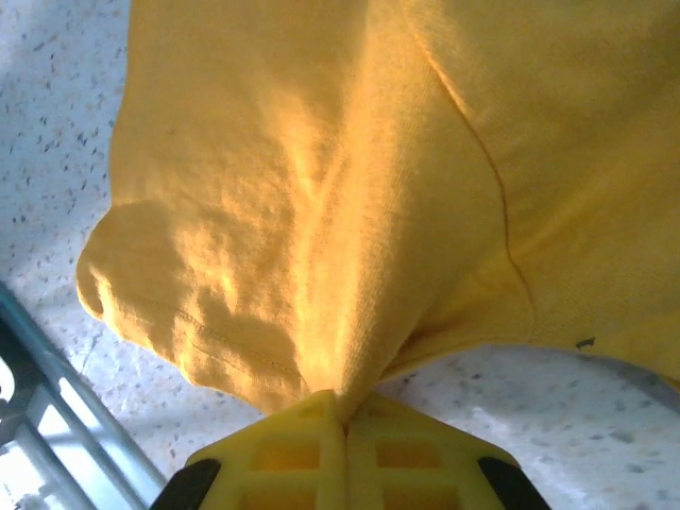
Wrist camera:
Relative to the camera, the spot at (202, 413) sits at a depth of 15.3 cm.
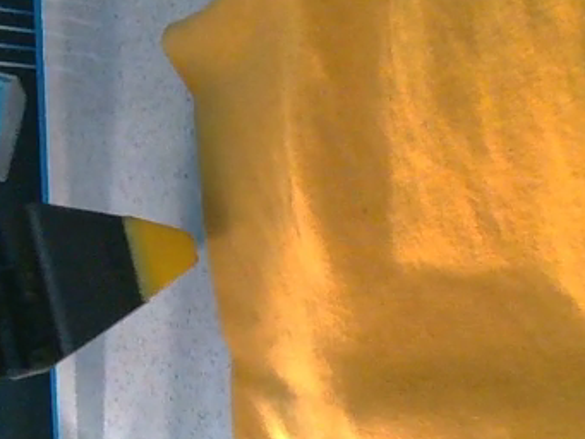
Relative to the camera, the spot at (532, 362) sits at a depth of 17.2 cm.
